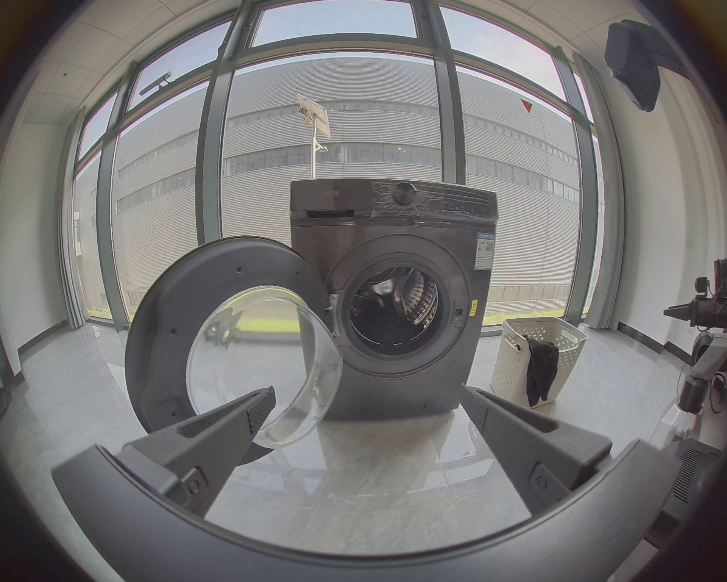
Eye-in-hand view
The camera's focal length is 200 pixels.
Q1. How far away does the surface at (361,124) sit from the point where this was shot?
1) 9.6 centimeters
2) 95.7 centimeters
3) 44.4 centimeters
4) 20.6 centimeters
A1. 2

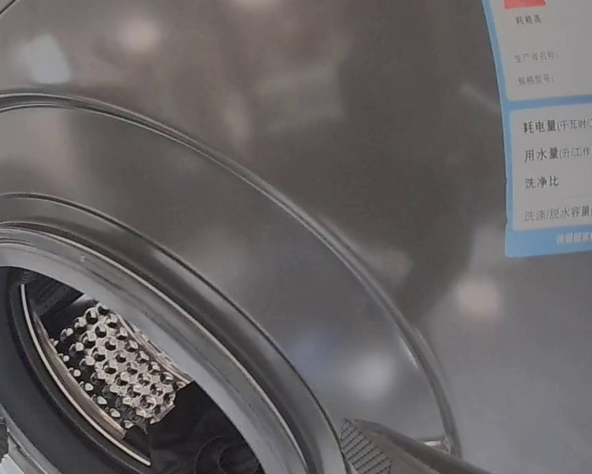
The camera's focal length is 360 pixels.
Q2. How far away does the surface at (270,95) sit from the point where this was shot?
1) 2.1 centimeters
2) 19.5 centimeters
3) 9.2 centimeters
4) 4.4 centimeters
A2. 3

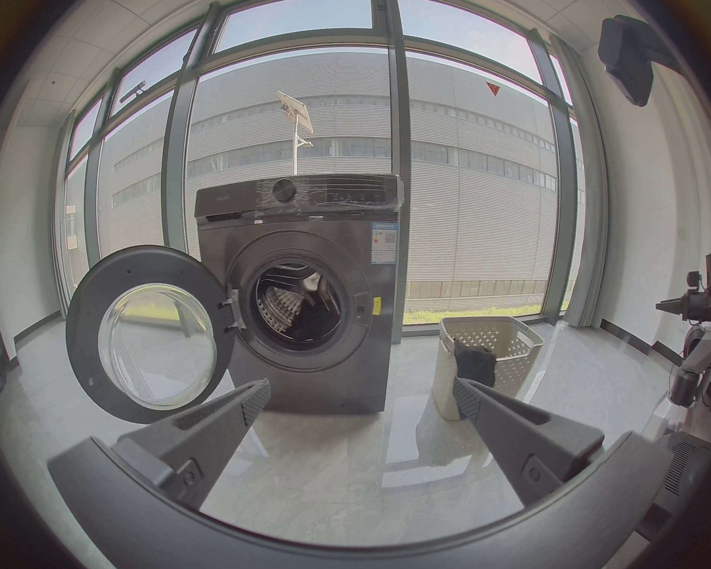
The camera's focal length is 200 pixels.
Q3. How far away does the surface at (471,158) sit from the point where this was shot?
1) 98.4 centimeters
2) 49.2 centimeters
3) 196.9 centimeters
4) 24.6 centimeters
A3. 1

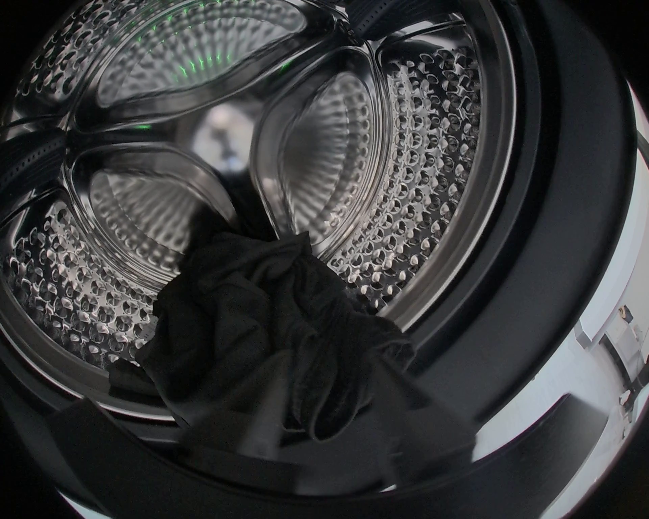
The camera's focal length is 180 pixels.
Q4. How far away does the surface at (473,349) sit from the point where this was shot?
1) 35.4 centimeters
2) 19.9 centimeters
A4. 2

